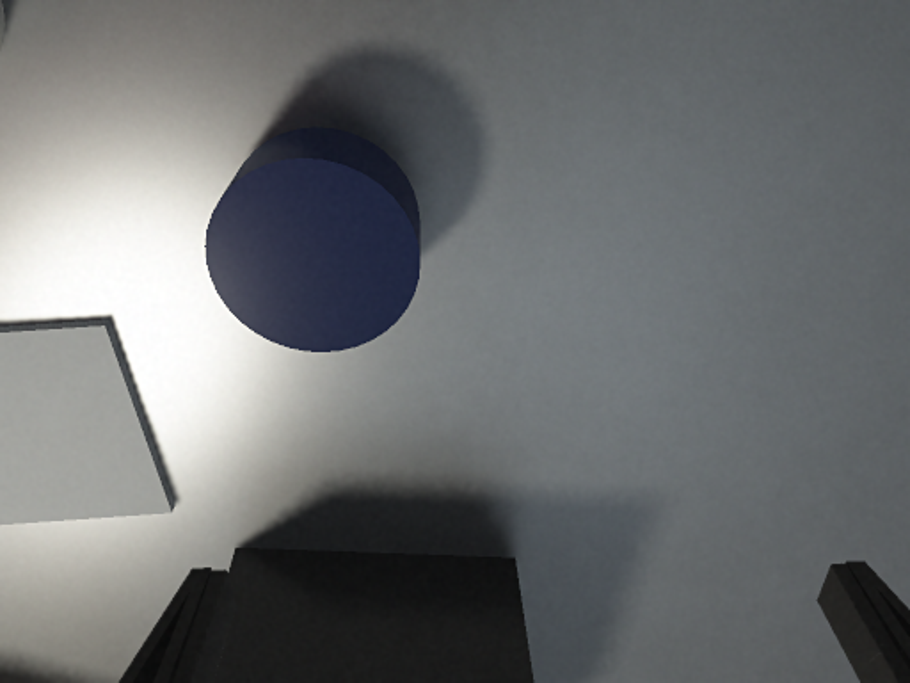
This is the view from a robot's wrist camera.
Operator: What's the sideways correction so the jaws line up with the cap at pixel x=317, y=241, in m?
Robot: Close to 0.045 m left.
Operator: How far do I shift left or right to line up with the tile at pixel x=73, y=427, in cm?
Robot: 14.2 cm left, roughly.
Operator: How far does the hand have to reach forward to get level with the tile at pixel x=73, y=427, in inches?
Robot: 5.4 in from the fingertips.
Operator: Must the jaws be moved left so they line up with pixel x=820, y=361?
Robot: no
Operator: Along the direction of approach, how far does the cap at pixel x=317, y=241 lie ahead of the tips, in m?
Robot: 0.115 m.
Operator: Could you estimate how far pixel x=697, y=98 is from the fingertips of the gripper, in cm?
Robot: Estimated at 16.2 cm.
